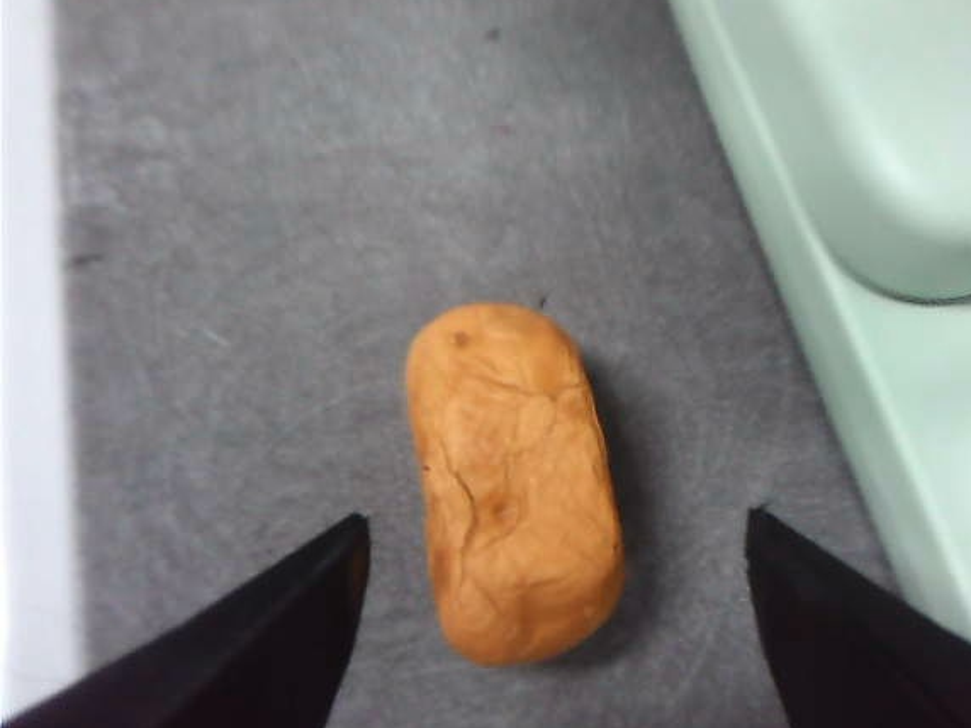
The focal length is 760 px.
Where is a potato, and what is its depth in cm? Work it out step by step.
Location: (521, 518)
Edges: (493, 304), (538, 659)
Span in the image = sqrt((538 - 493)^2 + (659 - 304)^2) = 358 px
Physical span: about 8.5 cm
Depth = focal length * physical span / span in the image = 760 * 8.5 / 358 = 18.0 cm
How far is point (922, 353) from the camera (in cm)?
18.1
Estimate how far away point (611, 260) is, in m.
0.25
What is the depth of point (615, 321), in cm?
24.1
